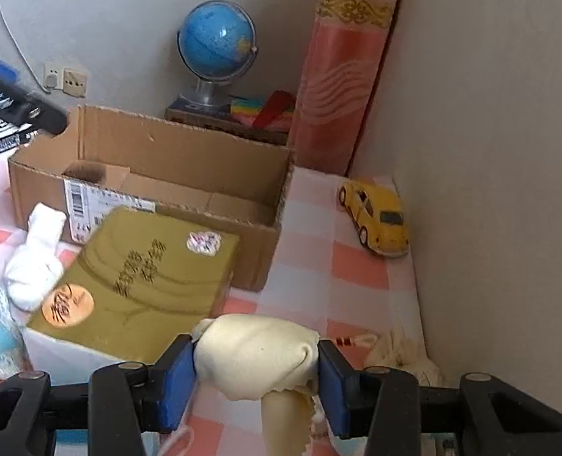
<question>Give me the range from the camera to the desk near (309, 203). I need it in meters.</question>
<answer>Estimated at 0.492 m.</answer>
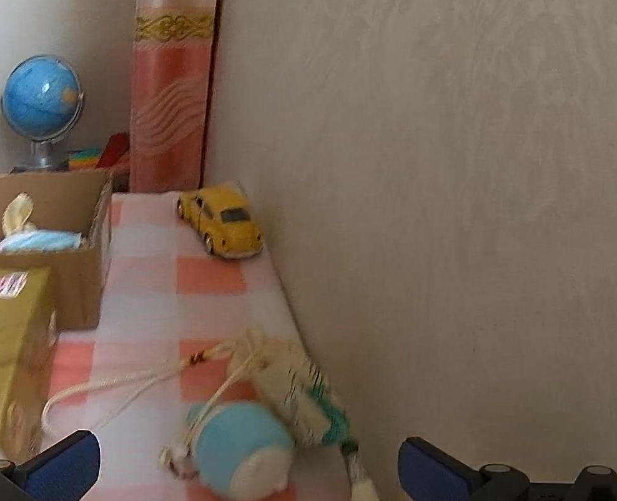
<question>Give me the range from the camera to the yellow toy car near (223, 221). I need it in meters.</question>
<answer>Estimated at 0.393 m.</answer>
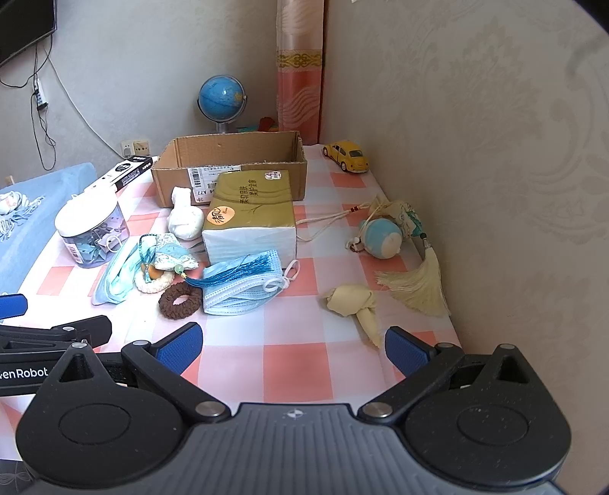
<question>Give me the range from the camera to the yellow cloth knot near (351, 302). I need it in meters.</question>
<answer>Estimated at 0.253 m.</answer>
